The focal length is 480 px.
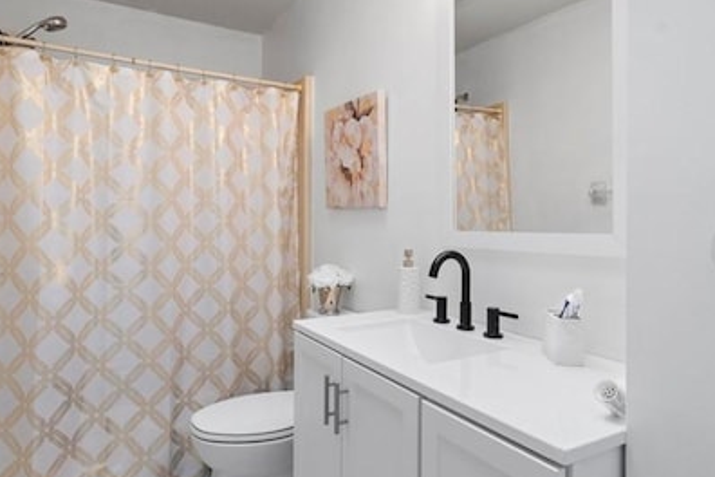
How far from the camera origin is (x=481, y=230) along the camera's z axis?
1537 millimetres

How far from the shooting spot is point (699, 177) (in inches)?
26.6

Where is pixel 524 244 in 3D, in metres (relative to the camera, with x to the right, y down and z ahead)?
(0.46, 0.02, 1.39)

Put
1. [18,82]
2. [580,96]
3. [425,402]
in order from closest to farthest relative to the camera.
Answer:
1. [425,402]
2. [580,96]
3. [18,82]

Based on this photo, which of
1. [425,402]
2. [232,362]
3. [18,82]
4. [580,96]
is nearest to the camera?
[425,402]

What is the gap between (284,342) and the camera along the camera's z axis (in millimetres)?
2422

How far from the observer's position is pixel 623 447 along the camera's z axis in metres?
0.78

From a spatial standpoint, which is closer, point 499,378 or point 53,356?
point 499,378

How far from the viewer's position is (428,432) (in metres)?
0.97

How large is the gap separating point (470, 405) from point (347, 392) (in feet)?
1.46

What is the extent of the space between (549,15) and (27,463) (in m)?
2.39

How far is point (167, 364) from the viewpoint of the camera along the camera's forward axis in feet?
6.92

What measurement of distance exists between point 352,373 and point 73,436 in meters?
1.44

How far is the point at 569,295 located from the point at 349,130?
1.17m

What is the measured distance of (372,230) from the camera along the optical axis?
199 cm

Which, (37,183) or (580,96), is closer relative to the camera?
(580,96)

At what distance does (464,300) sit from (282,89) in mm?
1485

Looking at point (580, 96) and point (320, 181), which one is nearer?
point (580, 96)

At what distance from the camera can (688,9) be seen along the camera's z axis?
0.68 meters

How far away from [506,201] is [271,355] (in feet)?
4.65

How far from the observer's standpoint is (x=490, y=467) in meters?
0.84

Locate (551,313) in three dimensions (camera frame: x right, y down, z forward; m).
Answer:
(0.46, 0.18, 1.20)

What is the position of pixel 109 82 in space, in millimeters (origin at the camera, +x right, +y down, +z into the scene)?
(-1062, -668, 1990)
